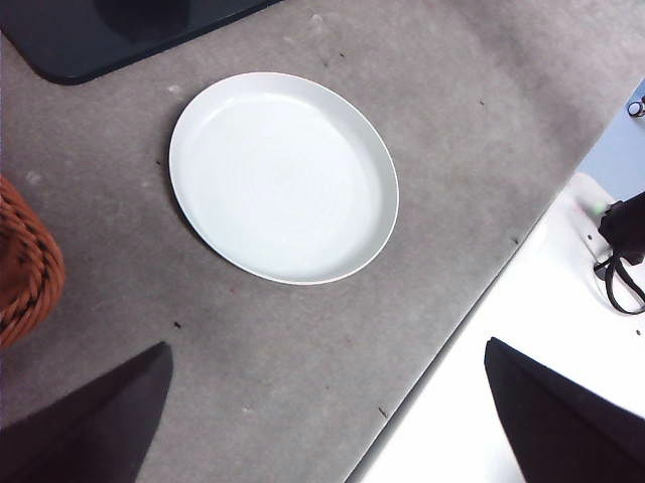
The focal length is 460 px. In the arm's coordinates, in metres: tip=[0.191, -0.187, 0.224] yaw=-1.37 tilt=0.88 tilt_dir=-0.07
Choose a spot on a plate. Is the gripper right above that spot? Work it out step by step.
Plate: at (217, 121)
Spot straight below the gripper: (233, 426)
Gap right in the picture ~ -0.037 m
Gap up in the picture ~ 0.224 m
Picture right, in the arm's axes = (cos(yaw), sin(yaw)) = (cos(-1.37), sin(-1.37)) = (0.199, -0.980)
Picture up, in the arm's axes = (-sin(yaw), cos(yaw)) = (0.980, 0.199)
Move = gap right * picture right + gap up * picture up = -0.037 * (0.199, -0.980) + 0.224 * (0.980, 0.199) = (0.212, 0.081) m
Goal = tip + move = (0.191, -0.187) + (0.212, 0.081) = (0.403, -0.106) m
Length of the move = sqrt(0.212**2 + 0.081**2) = 0.227 m
Lined up (within 0.02 m)? 0.227 >= 0.02, so no
